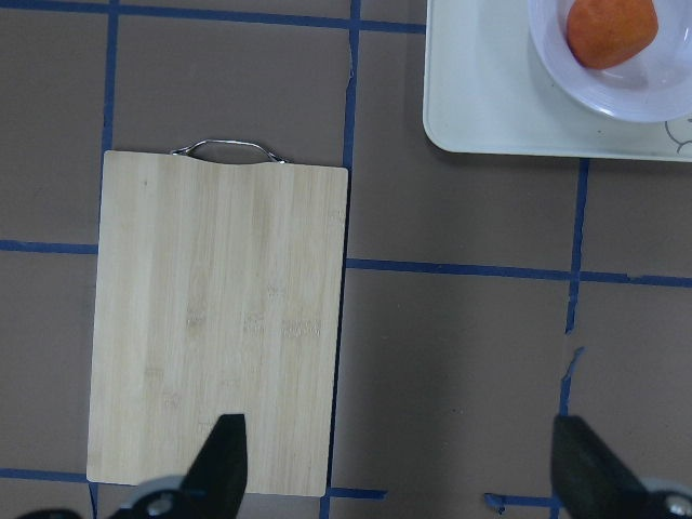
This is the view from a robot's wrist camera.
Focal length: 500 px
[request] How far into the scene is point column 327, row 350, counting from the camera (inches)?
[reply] 20.2
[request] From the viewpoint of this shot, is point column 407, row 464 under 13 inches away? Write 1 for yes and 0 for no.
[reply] 0
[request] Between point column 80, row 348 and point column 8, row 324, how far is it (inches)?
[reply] 3.1
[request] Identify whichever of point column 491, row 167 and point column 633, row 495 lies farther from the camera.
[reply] point column 491, row 167
